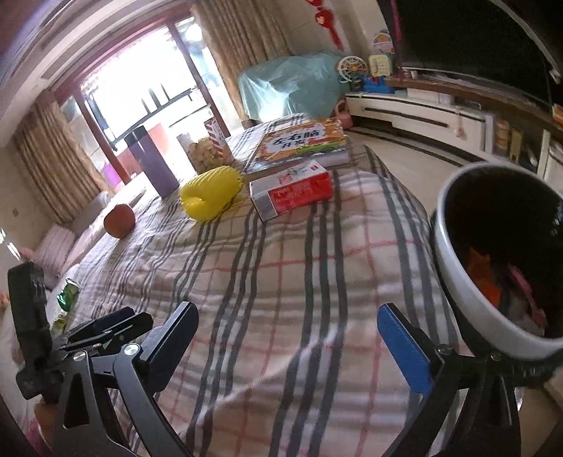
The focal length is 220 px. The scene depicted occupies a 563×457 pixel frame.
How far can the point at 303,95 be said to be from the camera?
1404 millimetres

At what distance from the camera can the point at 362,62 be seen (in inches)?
47.40

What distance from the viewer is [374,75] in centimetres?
117.8

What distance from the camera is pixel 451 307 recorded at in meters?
0.109

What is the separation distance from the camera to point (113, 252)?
38.4 centimetres

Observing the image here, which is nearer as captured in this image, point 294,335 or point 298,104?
point 294,335

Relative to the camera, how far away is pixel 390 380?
3.84 inches

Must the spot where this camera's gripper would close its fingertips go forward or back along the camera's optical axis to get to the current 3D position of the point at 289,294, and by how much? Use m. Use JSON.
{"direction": "forward", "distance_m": 0.043}

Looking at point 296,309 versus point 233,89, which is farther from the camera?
point 233,89

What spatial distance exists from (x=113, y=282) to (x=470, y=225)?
1.759 ft

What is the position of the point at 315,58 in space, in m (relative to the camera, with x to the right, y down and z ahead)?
(0.259, -1.608, 1.390)

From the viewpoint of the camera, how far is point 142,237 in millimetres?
357

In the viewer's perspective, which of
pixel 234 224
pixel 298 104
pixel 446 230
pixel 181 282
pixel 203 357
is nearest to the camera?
pixel 446 230

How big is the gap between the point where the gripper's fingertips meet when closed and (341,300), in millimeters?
47

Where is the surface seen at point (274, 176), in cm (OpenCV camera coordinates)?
(-1.4, -7.5, 24.4)

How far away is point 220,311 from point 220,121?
8.649ft

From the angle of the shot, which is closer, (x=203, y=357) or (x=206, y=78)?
(x=203, y=357)

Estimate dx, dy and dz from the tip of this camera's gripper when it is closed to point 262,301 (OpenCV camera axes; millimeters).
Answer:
(-21, 14, 49)

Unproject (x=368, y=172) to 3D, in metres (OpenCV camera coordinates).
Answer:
(0.103, -0.087, 0.249)

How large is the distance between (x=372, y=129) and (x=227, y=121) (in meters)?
1.734

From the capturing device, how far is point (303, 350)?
0.133 m

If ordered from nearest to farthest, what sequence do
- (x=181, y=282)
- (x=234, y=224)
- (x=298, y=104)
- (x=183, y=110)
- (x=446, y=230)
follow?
1. (x=446, y=230)
2. (x=181, y=282)
3. (x=234, y=224)
4. (x=298, y=104)
5. (x=183, y=110)

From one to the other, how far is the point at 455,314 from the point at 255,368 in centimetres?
14.4

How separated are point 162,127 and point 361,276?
158.54 inches

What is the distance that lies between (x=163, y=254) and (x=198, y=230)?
69mm

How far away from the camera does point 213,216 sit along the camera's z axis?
0.919 feet

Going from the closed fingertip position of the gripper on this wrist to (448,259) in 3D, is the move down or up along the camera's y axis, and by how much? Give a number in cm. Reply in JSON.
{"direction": "up", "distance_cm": 2.4}
